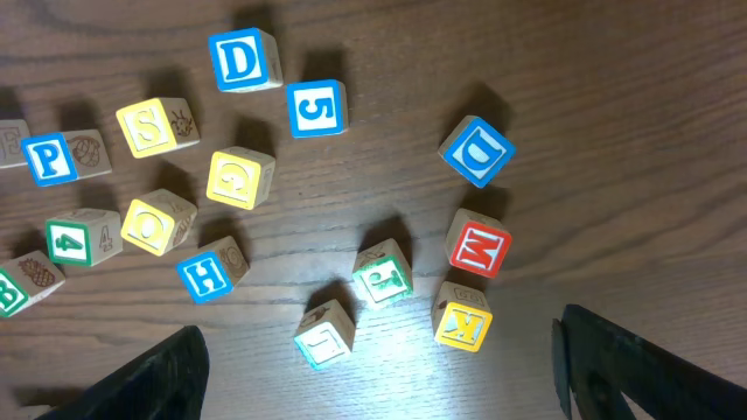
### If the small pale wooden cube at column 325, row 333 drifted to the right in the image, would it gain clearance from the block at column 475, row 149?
no

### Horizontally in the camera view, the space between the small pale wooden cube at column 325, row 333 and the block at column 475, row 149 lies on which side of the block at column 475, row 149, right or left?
left

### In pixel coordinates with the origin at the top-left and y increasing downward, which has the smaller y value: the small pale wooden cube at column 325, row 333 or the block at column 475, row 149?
the block

